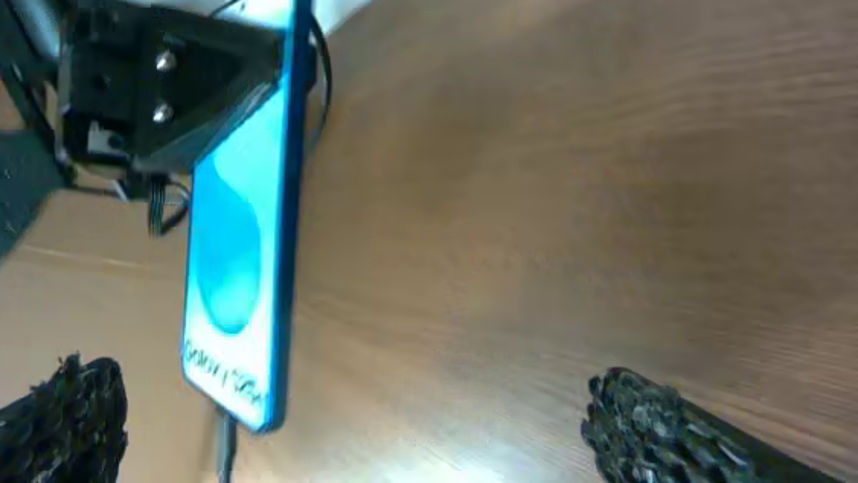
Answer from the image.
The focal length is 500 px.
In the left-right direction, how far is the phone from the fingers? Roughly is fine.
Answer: left 4 cm
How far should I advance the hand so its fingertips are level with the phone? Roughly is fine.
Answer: ~9 cm
